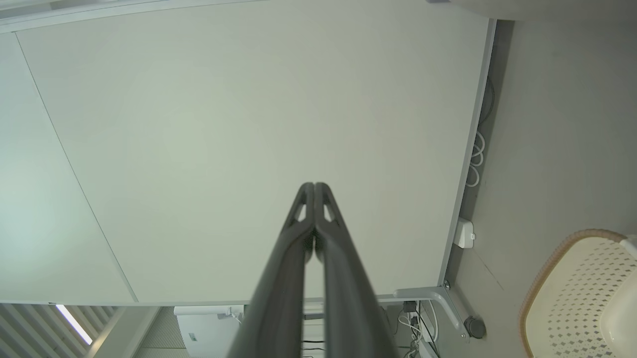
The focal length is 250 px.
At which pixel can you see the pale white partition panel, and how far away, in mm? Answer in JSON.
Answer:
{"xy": [249, 149], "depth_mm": 668}

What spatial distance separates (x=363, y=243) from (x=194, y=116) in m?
0.632

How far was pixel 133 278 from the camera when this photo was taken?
0.862m

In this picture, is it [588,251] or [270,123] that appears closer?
[588,251]

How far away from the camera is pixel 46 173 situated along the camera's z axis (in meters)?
0.683

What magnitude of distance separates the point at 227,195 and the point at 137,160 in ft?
0.858

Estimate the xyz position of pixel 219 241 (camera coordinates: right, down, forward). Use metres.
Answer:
(-0.322, 0.212, 0.799)

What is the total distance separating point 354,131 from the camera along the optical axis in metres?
0.652

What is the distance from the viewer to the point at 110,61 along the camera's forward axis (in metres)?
0.564

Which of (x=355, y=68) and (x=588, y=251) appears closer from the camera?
(x=588, y=251)

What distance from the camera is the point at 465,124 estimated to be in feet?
2.133

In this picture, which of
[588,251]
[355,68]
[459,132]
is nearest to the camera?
[588,251]

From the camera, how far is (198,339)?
1.087 metres

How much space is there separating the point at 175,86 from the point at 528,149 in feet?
2.841

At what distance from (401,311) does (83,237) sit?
1526 mm

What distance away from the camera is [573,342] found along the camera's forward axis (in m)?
0.391

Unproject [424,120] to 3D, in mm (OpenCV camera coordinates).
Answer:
(283, -152, 643)

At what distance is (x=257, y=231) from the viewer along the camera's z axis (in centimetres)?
78.6
